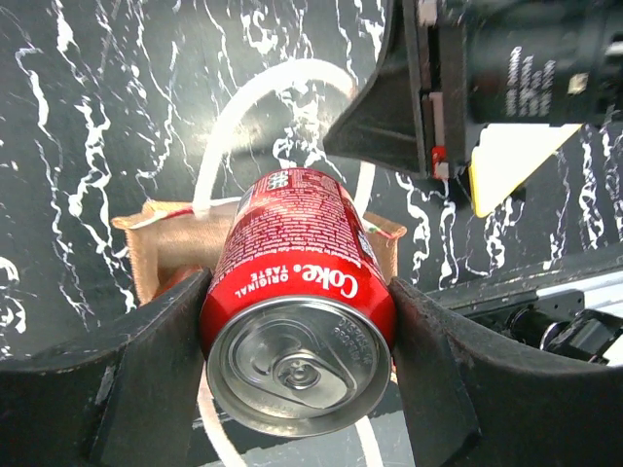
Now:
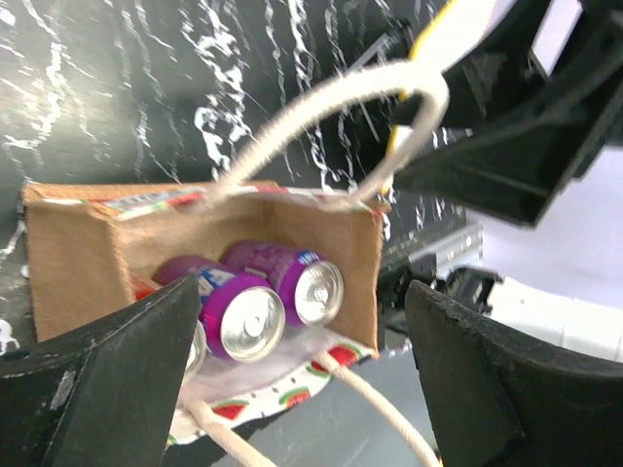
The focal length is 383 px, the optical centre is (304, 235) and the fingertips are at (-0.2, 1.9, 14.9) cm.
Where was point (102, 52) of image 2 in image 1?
[201, 105]
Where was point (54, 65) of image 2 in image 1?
[168, 119]
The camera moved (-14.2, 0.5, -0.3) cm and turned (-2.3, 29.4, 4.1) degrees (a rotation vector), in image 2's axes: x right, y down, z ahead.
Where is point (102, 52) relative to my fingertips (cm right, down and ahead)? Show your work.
Match in image 1: (201, 105)
Lens distortion: small
Without the rotation = (201, 105) rotated by (2.3, -29.4, -4.1) degrees = (-92, 55)
Disparity in x = -92 - 102 = -194 px
Pixels from centre = -92 - 304 = -396 px
Depth = (focal length × move right - pixels from centre × move ahead) / disparity = (383 × (-14.2) - (-396) × (-0.3)) / (-194) = (-5438.6 - 118.8) / (-194) = -5557.4 / (-194) = 28.6 cm
Right of the camera ≈ -15.3 cm
Down from the camera ≈ -14.0 cm
Offset = (right, down, depth) - fingertips = (-15.3, -14.0, 28.6) - (-0.2, 1.9, 14.9) = (-15.1, -15.9, 13.7) cm
Between the fingers? no
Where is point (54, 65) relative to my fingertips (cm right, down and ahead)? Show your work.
Match in image 1: (168, 119)
Lens distortion: small
Without the rotation = (168, 119) rotated by (2.3, -29.4, -4.1) degrees = (-157, 69)
Disparity in x = -157 - 54 = -211 px
Pixels from centre = -157 - 304 = -461 px
Depth = (focal length × move right - pixels from centre × move ahead) / disparity = (383 × (-14.2) - (-461) × (-0.3)) / (-211) = (-5438.6 - 138.3) / (-211) = -5576.9 / (-211) = 26.4 cm
Right of the camera ≈ -17.6 cm
Down from the camera ≈ -11.9 cm
Offset = (right, down, depth) - fingertips = (-17.6, -11.9, 26.4) - (-0.2, 1.9, 14.9) = (-17.4, -13.8, 11.5) cm
Between the fingers? no
